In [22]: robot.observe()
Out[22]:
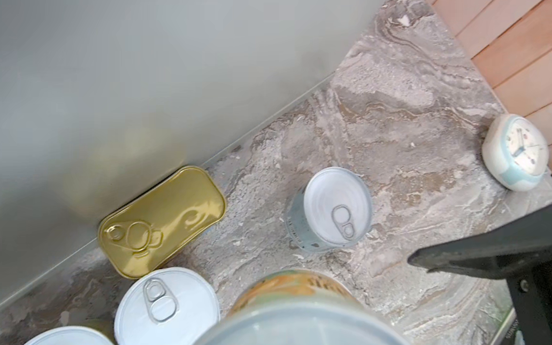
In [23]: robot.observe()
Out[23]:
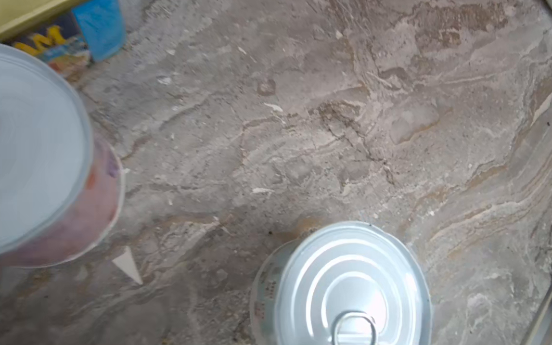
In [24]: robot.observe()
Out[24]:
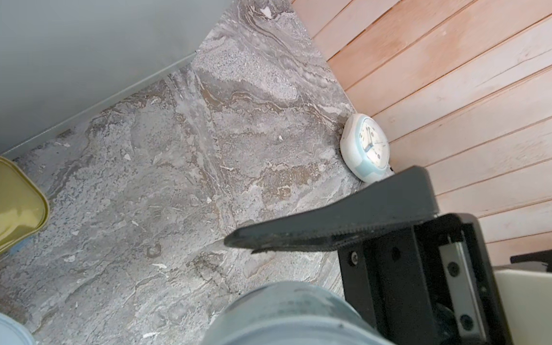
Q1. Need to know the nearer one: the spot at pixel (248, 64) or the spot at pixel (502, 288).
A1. The spot at pixel (502, 288).

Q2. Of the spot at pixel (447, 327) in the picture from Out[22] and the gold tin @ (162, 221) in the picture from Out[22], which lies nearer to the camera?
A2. The gold tin @ (162, 221) in the picture from Out[22].

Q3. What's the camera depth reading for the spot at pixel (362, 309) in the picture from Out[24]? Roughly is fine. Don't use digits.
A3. Six inches.

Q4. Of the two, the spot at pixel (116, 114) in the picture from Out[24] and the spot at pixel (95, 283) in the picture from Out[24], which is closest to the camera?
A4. The spot at pixel (95, 283) in the picture from Out[24].

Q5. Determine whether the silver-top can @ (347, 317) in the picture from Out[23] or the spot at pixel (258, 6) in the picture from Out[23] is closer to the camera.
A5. The silver-top can @ (347, 317) in the picture from Out[23].

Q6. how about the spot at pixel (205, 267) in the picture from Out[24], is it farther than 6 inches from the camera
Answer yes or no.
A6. Yes.

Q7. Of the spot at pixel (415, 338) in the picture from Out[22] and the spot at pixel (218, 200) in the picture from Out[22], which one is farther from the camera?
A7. The spot at pixel (415, 338) in the picture from Out[22].

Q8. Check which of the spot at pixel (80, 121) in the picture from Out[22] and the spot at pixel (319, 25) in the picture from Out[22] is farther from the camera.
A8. The spot at pixel (319, 25) in the picture from Out[22].

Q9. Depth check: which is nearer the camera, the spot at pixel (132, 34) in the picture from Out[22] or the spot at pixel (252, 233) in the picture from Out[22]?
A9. The spot at pixel (132, 34) in the picture from Out[22].

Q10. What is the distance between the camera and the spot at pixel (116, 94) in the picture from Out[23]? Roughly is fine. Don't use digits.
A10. Eight inches.

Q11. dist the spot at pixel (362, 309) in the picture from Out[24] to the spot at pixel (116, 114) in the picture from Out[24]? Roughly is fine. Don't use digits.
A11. Eleven inches.

